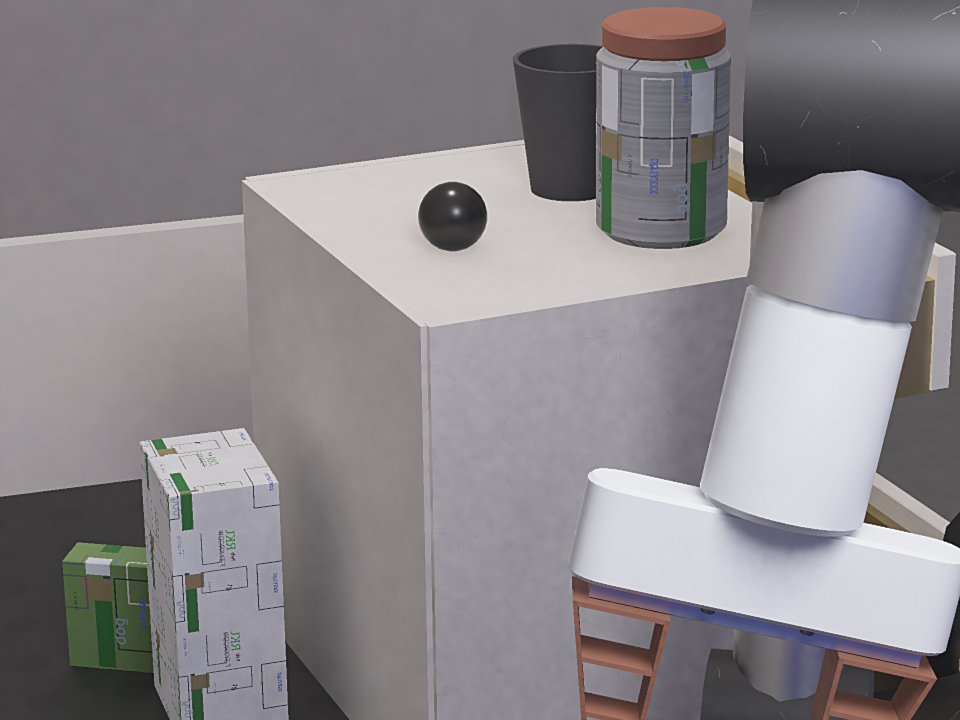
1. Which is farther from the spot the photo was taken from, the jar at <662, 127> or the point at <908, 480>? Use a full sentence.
From the camera's viewpoint, the farther of the jar at <662, 127> and the point at <908, 480> is the point at <908, 480>.
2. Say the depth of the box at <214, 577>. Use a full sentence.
Relative to the camera, the box at <214, 577> sits at a depth of 1.56 m.
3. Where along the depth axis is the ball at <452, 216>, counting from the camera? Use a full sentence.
The ball at <452, 216> is at a depth of 1.50 m.
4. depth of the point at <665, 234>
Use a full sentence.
In camera coordinates, the point at <665, 234> has a depth of 1.51 m.
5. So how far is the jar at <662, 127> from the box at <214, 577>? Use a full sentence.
The vector from the jar at <662, 127> to the box at <214, 577> has a length of 0.37 m.
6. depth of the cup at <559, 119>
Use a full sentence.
The distance from the camera to the cup at <559, 119> is 1.59 m.
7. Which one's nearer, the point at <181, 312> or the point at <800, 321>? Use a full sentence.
Comparing the point at <181, 312> with the point at <800, 321>, the nearer to the camera is the point at <800, 321>.
